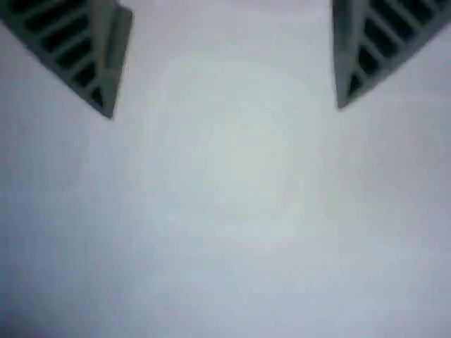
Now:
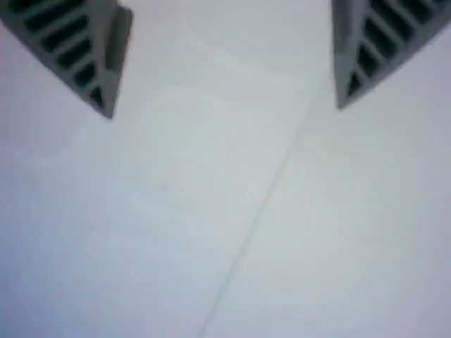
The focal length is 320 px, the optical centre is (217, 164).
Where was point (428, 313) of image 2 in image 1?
[383, 215]
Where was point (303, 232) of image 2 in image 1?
[237, 170]
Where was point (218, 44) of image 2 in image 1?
out of view
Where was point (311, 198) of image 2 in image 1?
[238, 127]
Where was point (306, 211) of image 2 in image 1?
[235, 145]
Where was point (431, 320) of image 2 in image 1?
[387, 222]
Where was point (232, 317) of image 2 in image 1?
[183, 280]
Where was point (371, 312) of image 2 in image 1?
[323, 231]
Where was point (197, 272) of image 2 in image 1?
[134, 247]
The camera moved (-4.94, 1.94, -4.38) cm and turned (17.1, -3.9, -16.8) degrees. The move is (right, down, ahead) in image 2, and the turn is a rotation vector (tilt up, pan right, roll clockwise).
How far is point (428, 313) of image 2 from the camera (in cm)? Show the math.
Match in image 1: (383, 215)
Lens distortion: small
Corrected for the turn = (383, 215) rotated by (-17.1, 3.9, 16.8) degrees = (394, 384)
Shift in y = 384 − 313 = 71 px
Pixels from centre = 384 − 164 = 220 px
Depth = (focal length × move down − pixels from centre × move ahead) / shift = (320 × 1.94 − 220 × (-4.38)) / 71 = (620.8 − (-963.6)) / 71 = 1584.4 / 71 = 22.3 cm
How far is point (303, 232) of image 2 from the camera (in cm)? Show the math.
Match in image 1: (237, 170)
Lens distortion: small
Corrected for the turn = (237, 170) rotated by (-17.1, 3.9, 16.8) degrees = (243, 277)
Shift in x = 243 − 303 = -60 px
Pixels from centre = 243 − 217 = 26 px
Depth = (focal length × move right − pixels from centre × move ahead) / shift = (320 × (-4.94) − 26 × (-4.38)) / (-60) = (-1580.8 − (-113.88)) / (-60) = -1466.92 / (-60) = 24.4 cm
